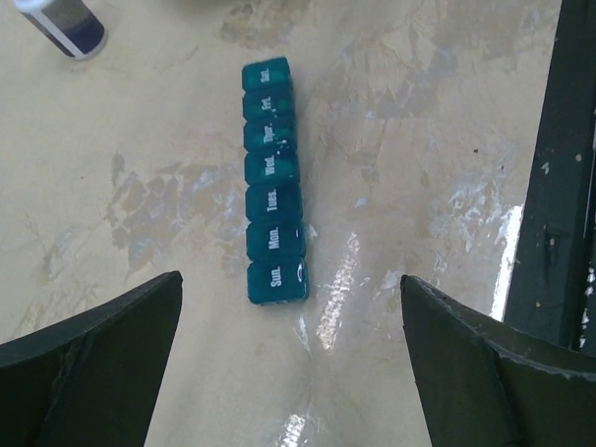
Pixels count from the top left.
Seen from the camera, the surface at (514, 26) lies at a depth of thirty centimetres.
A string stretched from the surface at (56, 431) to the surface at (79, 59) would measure forty-four centimetres.
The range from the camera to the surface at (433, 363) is eleven centimetres.
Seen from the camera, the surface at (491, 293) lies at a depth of twenty-four centimetres.
